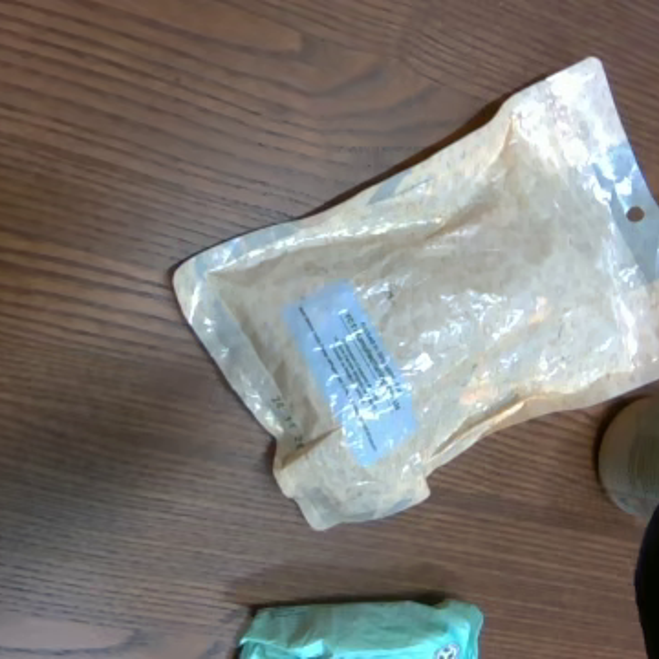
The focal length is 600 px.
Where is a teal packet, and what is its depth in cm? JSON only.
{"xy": [368, 630], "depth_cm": 27.4}
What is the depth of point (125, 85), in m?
0.256
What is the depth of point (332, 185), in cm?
27.9
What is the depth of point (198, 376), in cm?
27.1
